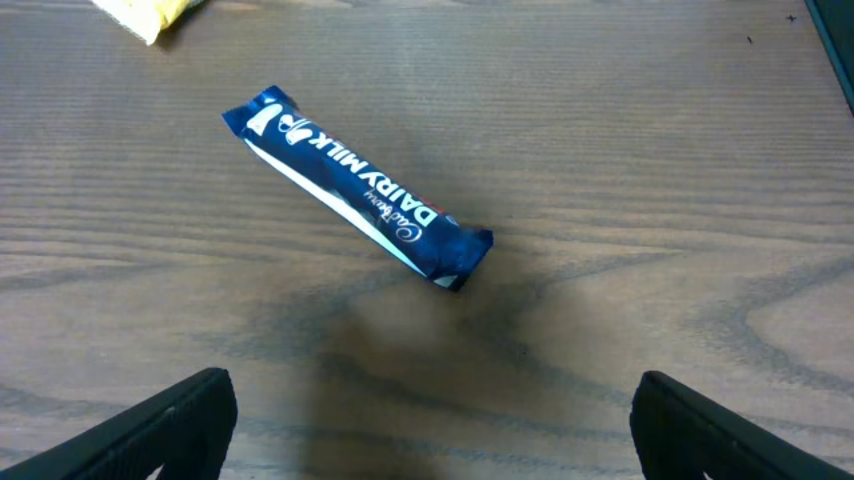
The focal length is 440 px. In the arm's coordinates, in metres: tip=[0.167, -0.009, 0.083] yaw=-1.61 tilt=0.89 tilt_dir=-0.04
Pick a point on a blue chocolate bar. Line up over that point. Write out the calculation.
Blue chocolate bar: pixel (443, 248)
Where the gripper would land: (426, 416)
Error right in the picture ≈ 0.006 m
Error up in the picture ≈ 0.067 m
Picture right, in the arm's axes = (cos(yaw), sin(yaw)) = (cos(-1.61), sin(-1.61)) = (-0.039, -0.999)
Picture up, in the arm's axes = (-sin(yaw), cos(yaw)) = (0.999, -0.039)
Move = error right · picture right + error up · picture up = 0.006 · (-0.039, -0.999) + 0.067 · (0.999, -0.039) = (0.067, -0.009) m
New position = tip + move = (0.167, -0.009) + (0.067, -0.009) = (0.234, -0.018) m
Length of the move = √(0.067² + (-0.009)²) = 0.068 m
Lined up before moving (within 0.02 m)? 0.068 ≥ 0.02, so no
